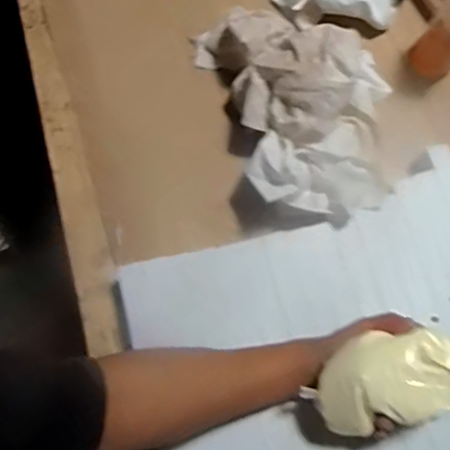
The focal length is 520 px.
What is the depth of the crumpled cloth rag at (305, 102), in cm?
58.8
